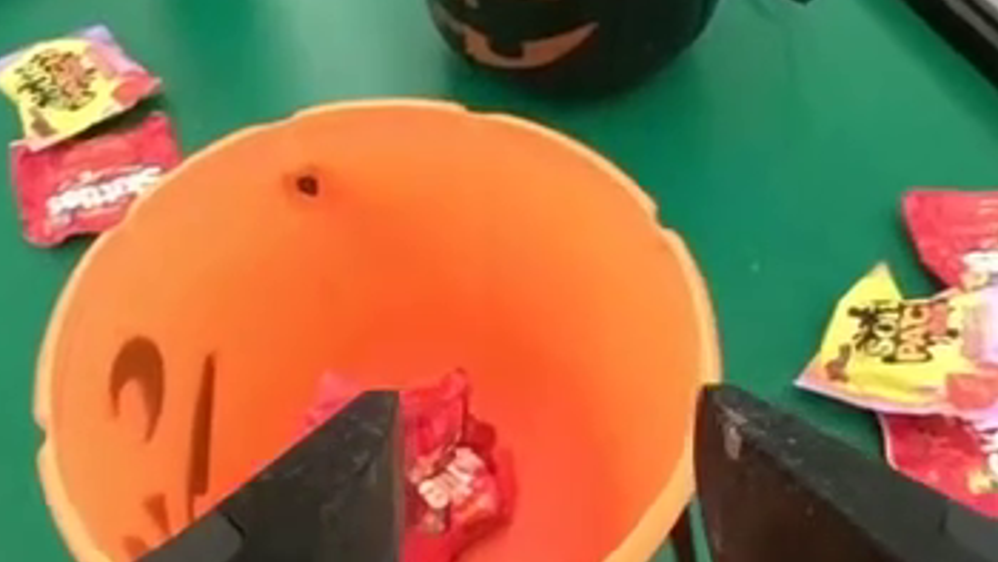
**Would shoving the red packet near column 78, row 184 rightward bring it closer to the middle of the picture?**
Yes

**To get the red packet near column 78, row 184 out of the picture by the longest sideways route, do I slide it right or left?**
Right

